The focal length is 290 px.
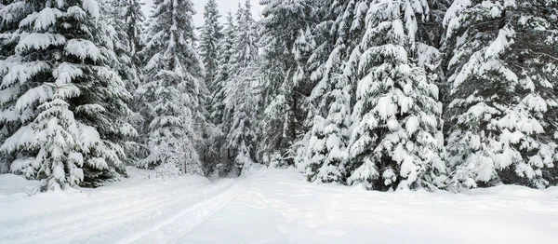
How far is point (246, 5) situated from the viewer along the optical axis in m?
28.1

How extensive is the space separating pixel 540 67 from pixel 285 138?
1181cm

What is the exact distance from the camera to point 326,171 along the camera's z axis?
439 inches

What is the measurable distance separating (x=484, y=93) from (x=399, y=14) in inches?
159

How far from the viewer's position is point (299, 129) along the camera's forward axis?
18.0 metres

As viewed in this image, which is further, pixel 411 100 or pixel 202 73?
pixel 202 73

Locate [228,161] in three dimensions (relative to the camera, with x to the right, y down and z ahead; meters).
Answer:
(-4.77, 3.72, 27.50)

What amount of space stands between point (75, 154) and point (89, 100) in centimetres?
230

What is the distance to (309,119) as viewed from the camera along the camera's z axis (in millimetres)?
15867

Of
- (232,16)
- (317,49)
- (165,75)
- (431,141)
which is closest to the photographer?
(431,141)

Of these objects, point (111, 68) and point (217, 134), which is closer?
point (111, 68)

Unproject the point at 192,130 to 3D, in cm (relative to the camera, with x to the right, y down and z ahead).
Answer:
(-596, 61, 2023)

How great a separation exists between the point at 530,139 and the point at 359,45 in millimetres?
6094

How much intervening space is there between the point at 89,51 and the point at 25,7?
3.12 meters

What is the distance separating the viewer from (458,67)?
35.9ft

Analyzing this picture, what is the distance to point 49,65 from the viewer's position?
10305 millimetres

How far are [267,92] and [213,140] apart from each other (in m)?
9.03

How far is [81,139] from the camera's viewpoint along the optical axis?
32.2ft

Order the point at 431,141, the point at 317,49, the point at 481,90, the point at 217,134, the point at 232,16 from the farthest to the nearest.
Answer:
the point at 232,16
the point at 217,134
the point at 317,49
the point at 481,90
the point at 431,141

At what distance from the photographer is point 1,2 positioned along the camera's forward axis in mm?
11969

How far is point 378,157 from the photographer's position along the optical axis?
355 inches

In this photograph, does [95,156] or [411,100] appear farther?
[95,156]

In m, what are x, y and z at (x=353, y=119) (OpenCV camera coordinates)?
(2.65, -0.08, 10.32)
